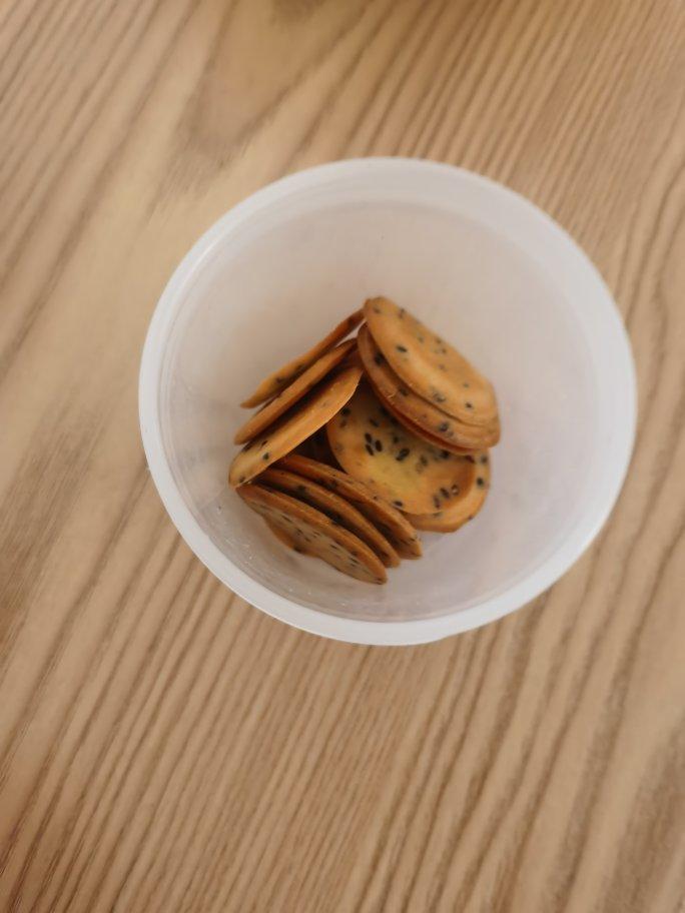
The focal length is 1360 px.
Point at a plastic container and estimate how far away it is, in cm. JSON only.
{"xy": [465, 303], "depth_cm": 37.0}
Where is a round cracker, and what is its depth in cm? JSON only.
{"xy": [395, 457], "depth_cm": 35.4}
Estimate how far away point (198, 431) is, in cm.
34.8
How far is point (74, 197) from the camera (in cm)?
36.6
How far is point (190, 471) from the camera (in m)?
0.34
